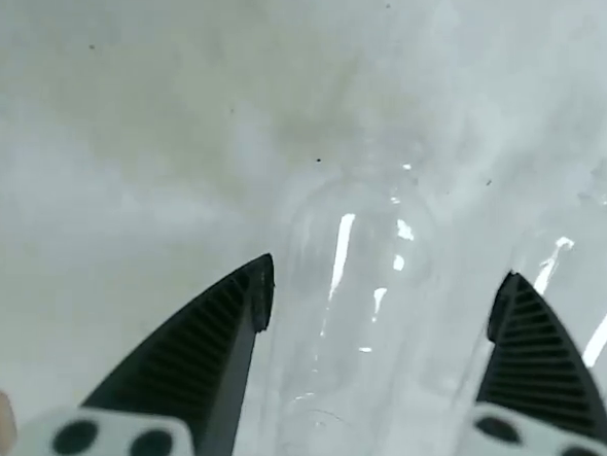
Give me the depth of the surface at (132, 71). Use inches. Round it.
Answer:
The depth is 5 inches.
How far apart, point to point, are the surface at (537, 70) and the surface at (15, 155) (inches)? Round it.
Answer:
It comes to 6 inches.
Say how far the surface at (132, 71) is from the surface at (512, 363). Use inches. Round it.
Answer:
Close to 5 inches.
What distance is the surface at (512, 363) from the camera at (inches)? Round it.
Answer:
Somewhere near 4 inches.
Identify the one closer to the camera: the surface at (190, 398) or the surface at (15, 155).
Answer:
That's the surface at (190, 398).
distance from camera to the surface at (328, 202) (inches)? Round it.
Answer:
The depth is 6 inches.
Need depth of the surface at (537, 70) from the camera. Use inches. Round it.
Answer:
It's 5 inches away.
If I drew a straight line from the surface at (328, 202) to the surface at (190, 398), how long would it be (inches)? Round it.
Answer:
3 inches
